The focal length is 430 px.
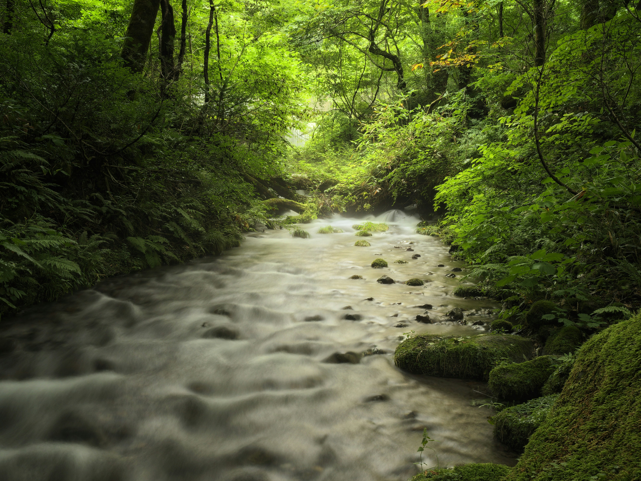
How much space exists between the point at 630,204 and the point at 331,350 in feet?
10.5

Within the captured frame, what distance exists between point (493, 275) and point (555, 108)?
12.6 ft

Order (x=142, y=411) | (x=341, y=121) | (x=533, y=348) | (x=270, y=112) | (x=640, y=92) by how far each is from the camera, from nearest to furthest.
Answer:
(x=142, y=411) < (x=533, y=348) < (x=640, y=92) < (x=270, y=112) < (x=341, y=121)

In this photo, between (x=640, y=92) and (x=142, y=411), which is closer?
(x=142, y=411)

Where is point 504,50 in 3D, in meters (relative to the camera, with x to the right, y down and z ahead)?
(4.91, -5.07, 11.86)

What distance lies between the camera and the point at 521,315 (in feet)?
15.8

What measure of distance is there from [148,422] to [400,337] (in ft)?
9.27

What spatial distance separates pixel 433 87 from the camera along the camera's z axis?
17528 mm

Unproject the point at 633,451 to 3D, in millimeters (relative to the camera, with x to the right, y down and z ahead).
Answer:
(969, 656, 1331)

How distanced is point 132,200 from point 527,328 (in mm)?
6709

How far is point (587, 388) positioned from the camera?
185 centimetres

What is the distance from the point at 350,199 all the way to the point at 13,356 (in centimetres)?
1507

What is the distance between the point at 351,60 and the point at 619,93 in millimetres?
17643

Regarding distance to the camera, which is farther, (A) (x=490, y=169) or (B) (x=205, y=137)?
(B) (x=205, y=137)

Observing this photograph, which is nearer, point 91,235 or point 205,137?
point 91,235

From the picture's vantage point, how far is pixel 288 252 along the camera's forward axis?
1069 cm

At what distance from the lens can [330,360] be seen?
177 inches

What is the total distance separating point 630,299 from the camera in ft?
12.8

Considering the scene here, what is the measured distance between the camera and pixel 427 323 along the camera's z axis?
5.40m

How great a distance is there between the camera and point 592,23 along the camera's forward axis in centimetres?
810

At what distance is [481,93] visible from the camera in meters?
13.6

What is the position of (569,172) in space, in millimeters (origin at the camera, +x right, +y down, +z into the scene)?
(2589, -704, 4576)

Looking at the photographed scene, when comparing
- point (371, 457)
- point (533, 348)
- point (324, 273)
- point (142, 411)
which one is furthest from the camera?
point (324, 273)
